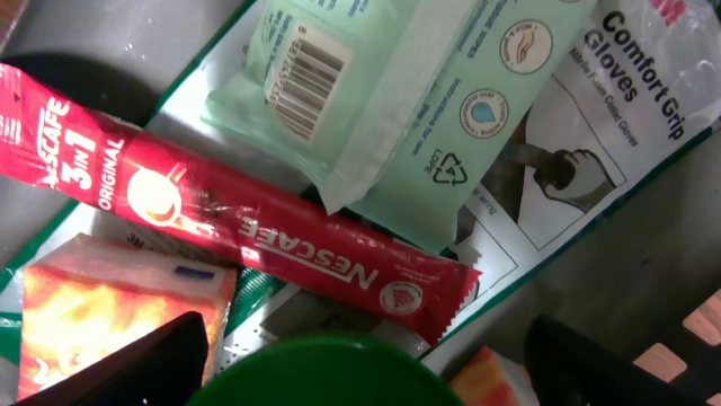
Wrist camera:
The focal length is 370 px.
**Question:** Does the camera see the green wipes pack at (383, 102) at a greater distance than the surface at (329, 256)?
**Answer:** Nope

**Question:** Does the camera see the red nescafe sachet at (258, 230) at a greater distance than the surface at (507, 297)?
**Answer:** Nope

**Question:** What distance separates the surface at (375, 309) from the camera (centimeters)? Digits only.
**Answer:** 13.1

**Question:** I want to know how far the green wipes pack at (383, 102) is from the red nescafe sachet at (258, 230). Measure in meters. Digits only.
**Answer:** 0.055

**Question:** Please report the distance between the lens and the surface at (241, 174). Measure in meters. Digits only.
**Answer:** 0.114

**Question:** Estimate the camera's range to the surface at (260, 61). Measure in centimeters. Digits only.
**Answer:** 10.1

